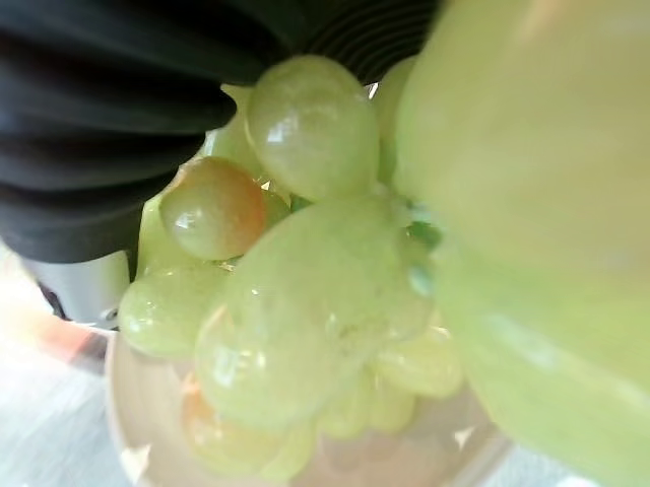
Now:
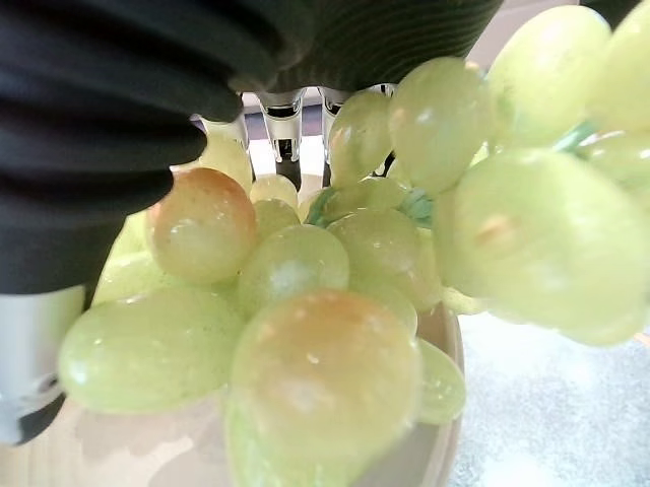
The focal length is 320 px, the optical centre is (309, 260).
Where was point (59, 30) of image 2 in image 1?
on the gripper
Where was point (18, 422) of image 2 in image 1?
moved
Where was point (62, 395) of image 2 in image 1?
on the gripper
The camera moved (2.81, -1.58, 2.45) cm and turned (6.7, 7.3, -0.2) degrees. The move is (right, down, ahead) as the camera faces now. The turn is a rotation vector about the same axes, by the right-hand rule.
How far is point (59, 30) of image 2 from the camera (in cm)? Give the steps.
Match in image 1: it moves with the camera, so can't triangulate
Depth ≈ 3.6 cm
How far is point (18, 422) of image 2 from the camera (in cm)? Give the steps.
Match in image 1: it moved, so can't triangulate
Depth ≈ 7.0 cm
